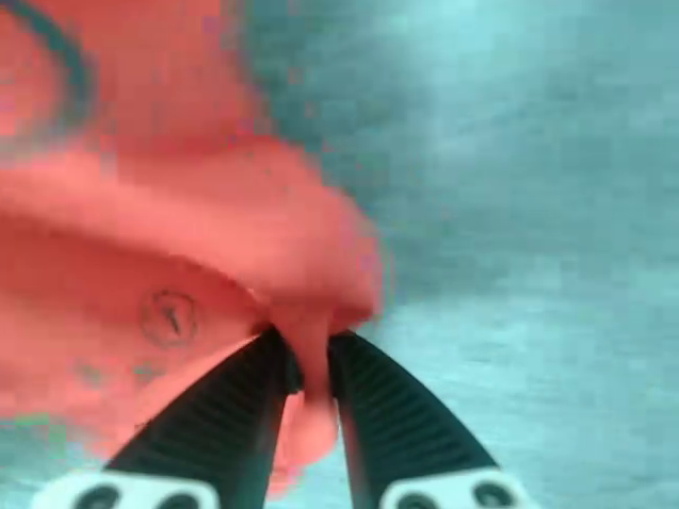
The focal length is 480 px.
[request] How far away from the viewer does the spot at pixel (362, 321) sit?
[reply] 128 mm
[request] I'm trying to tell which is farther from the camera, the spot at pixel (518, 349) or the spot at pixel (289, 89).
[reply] the spot at pixel (518, 349)
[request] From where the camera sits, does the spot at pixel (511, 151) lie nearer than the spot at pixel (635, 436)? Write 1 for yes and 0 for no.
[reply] 1
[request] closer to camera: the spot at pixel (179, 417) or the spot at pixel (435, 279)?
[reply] the spot at pixel (179, 417)
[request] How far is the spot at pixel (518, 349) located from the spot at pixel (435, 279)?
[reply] 38 mm
